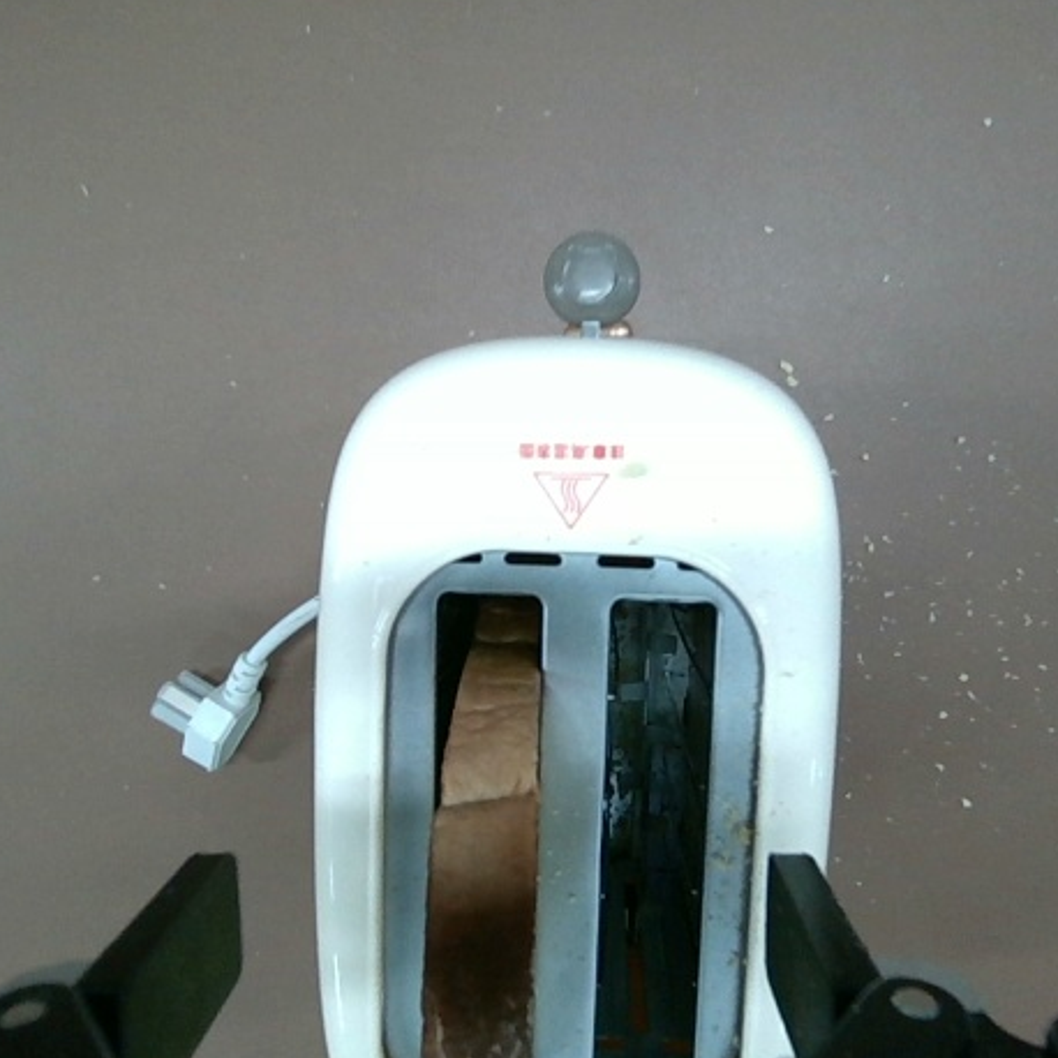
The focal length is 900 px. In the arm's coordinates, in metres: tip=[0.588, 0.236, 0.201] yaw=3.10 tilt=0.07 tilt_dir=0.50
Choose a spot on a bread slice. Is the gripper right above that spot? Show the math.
Bread slice: at (486, 895)
Going straight down, the gripper lands at: (505, 872)
Error right in the image ≈ -0.002 m
Error up in the image ≈ 0.000 m
Image right, in the arm's axes = (cos(yaw), sin(yaw)) = (cos(3.10), sin(3.10)) = (-0.999, 0.042)
Image up, in the arm's axes = (-sin(yaw), cos(yaw)) = (-0.042, -0.999)
Move = error right * image right + error up * image up = -0.002 * (-0.999, 0.042) + 0.000 * (-0.042, -0.999) = (0.002, 0.000) m
Target = tip + move = (0.588, 0.236) + (0.002, 0.000) = (0.590, 0.236) m
Distance to move = sqrt(0.002^2 + 0.000^2) = 0.002 m
Lined up (within 0.02 m)? 0.002 < 0.02, so yes
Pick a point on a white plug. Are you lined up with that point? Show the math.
White plug: at (211, 710)
Going straight down, the gripper lands at: (505, 872)
Error right in the image ≈ -0.139 m
Error up in the image ≈ -0.028 m (measured parallel to the ground, though from here the point appears above the landing spot)
Image right, in the arm's axes = (cos(yaw), sin(yaw)) = (cos(3.10), sin(3.10)) = (-0.999, 0.042)
Image up, in the arm's axes = (-sin(yaw), cos(yaw)) = (-0.042, -0.999)
Move = error right * image right + error up * image up = -0.139 * (-0.999, 0.042) + (-0.028) * (-0.042, -0.999) = (0.140, 0.022) m
Target = tip + move = (0.588, 0.236) + (0.140, 0.022) = (0.728, 0.258) m
Distance to move = sqrt(0.140^2 + 0.022^2) = 0.142 m
Lined up (within 0.02 m)? 0.142 >= 0.02, so no
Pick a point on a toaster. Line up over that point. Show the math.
Toaster: at (578, 502)
Going straight down, the gripper lands at: (505, 872)
Error right in the image ≈ 0.013 m
Error up in the image ≈ 0.064 m
Image right, in the arm's axes = (cos(yaw), sin(yaw)) = (cos(3.10), sin(3.10)) = (-0.999, 0.042)
Image up, in the arm's axes = (-sin(yaw), cos(yaw)) = (-0.042, -0.999)
Move = error right * image right + error up * image up = 0.013 * (-0.999, 0.042) + 0.064 * (-0.042, -0.999) = (-0.016, -0.063) m
Target = tip + move = (0.588, 0.236) + (-0.016, -0.063) = (0.572, 0.173) m
Distance to move = sqrt((-0.016)^2 + (-0.063)^2) = 0.065 m
Lined up to begin with (within 0.02 m)? 0.065 >= 0.02, so no
